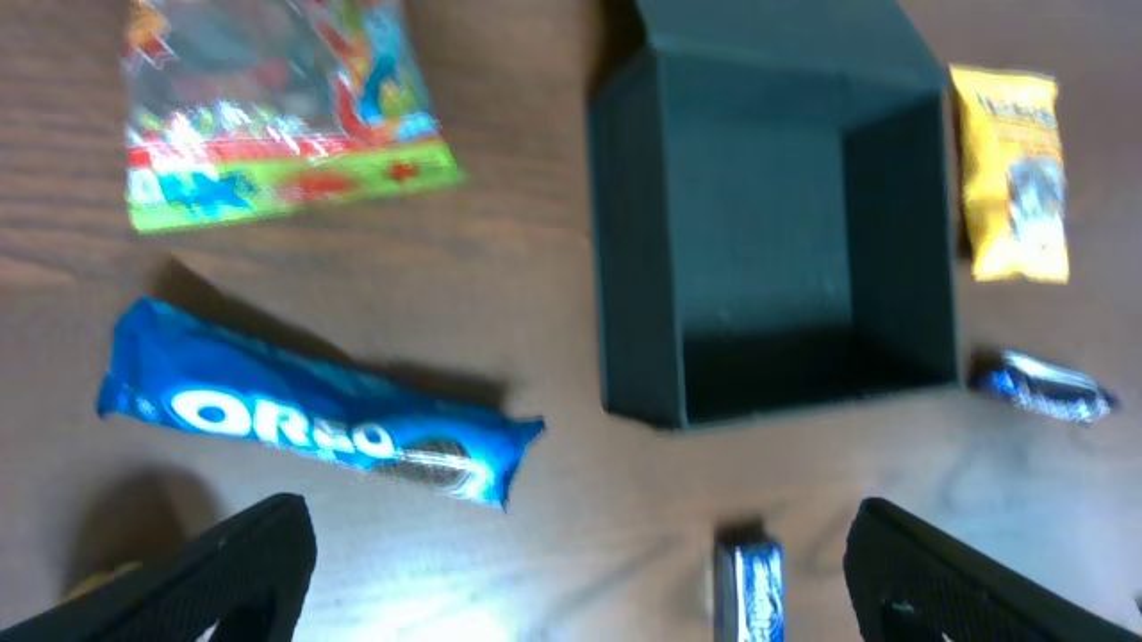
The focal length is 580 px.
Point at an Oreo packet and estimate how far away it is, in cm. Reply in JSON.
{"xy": [200, 380], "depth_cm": 22.7}
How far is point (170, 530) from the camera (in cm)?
25.8
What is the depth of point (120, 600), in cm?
6.1
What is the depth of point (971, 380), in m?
0.46
